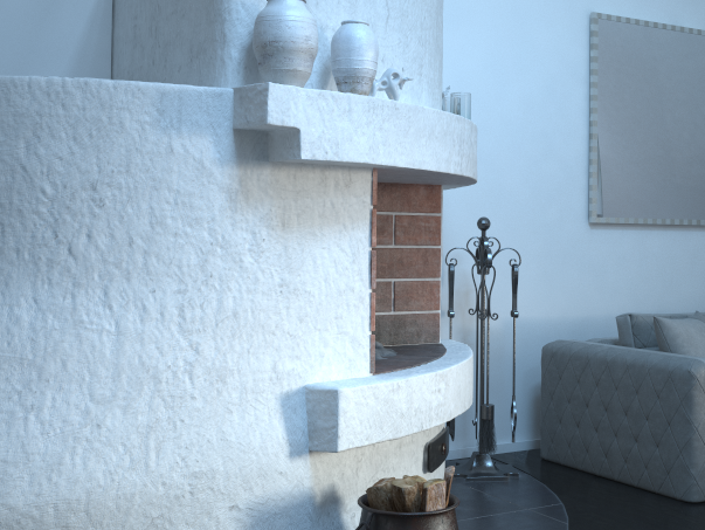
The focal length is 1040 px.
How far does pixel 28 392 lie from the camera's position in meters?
3.01

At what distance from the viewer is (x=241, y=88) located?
127 inches

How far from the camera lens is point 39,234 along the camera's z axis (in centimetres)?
311

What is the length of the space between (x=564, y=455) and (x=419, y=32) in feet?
7.73

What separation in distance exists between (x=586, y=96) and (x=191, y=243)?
319 centimetres

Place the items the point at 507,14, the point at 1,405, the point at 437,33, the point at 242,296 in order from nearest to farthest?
the point at 1,405, the point at 242,296, the point at 437,33, the point at 507,14

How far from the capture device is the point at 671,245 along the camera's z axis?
238 inches

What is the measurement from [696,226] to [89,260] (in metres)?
4.14

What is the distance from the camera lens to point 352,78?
3.34 metres

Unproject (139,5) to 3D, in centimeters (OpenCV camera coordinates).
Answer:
(-81, -99, 399)

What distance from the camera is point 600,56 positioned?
5.70 meters

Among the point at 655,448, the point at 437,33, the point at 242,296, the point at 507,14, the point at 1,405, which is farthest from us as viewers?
the point at 507,14

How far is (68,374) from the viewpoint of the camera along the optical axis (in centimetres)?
305

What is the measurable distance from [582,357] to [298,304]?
2101 millimetres

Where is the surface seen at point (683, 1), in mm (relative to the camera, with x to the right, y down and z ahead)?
(1990, -1584, 6033)

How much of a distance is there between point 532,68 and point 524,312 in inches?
52.2

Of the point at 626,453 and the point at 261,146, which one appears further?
the point at 626,453

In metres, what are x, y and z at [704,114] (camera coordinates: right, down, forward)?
(2.13, -0.91, 6.09)

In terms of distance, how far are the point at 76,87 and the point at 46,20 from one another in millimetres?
1223

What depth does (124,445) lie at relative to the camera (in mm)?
3058

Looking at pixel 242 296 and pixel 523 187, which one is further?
pixel 523 187

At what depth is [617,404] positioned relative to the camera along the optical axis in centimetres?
478

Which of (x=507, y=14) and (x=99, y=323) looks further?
(x=507, y=14)
